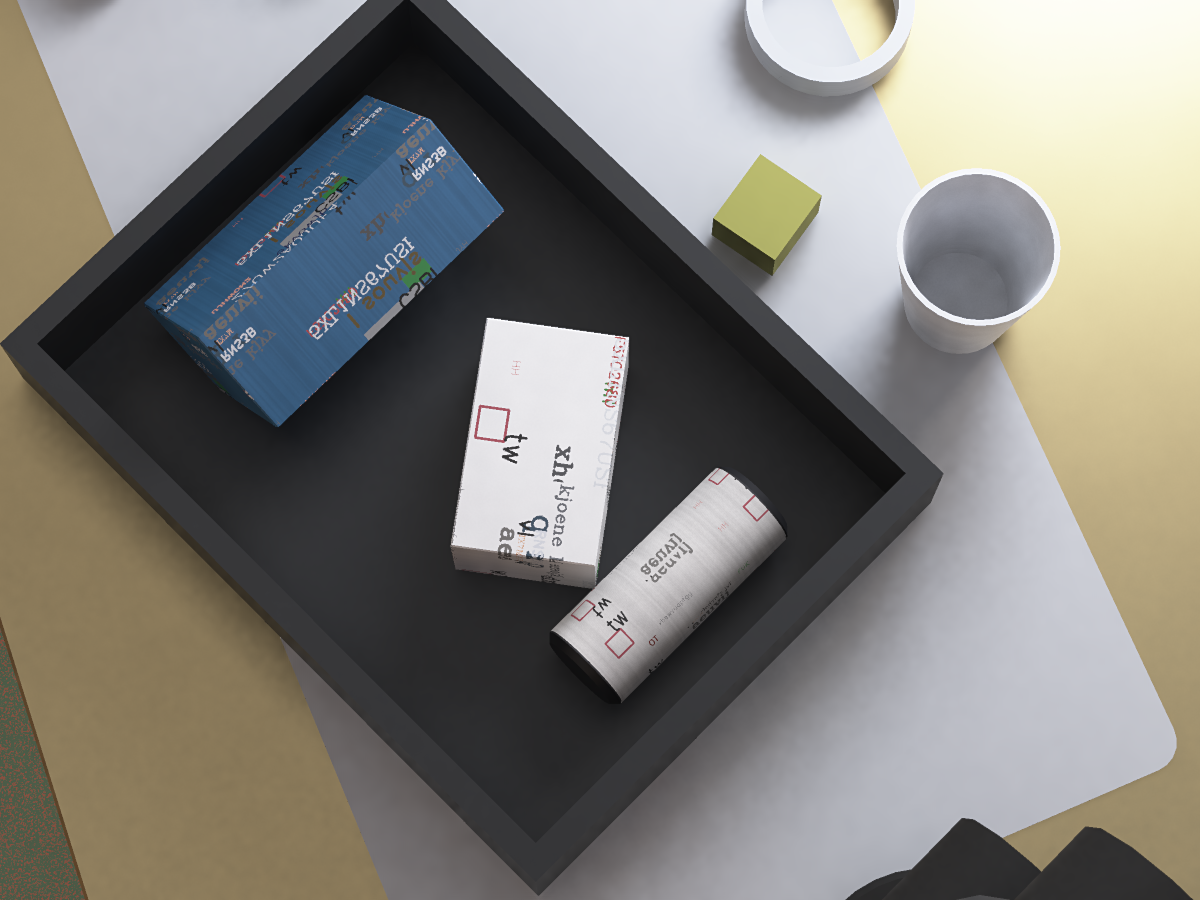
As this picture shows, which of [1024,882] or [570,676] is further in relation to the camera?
[570,676]

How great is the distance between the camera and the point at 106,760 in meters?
1.838

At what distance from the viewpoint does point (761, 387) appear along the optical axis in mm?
1880

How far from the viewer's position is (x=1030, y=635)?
72.90 inches

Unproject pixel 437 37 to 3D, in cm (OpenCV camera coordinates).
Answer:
(-8.8, -22.4, 187.1)

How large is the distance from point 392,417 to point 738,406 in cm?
18.9

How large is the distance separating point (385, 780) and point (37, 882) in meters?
0.714

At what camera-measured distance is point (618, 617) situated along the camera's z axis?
179.8 cm

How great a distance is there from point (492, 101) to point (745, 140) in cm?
14.4

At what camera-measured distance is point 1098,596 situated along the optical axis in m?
1.856

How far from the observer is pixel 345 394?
1.879 m

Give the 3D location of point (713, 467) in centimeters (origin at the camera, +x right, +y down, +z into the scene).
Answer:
(6.2, 0.9, 187.0)

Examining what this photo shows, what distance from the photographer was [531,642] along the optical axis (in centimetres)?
184.8

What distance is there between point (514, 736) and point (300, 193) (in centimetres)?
31.1

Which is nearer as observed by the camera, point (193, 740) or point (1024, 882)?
point (1024, 882)

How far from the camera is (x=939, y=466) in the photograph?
1.873 meters
